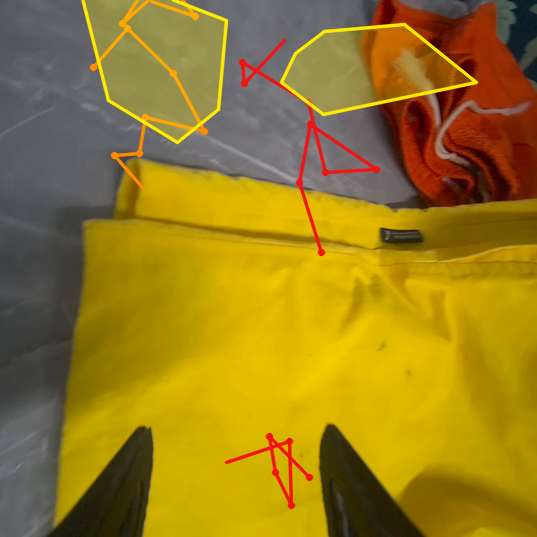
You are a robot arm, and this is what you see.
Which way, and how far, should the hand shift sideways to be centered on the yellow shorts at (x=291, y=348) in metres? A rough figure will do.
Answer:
right: 0.04
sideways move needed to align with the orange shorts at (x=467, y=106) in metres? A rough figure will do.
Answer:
right: 0.26
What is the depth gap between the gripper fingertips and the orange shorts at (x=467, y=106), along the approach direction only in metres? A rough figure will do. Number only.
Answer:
0.31
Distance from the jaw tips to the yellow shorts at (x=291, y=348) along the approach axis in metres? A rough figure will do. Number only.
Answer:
0.09
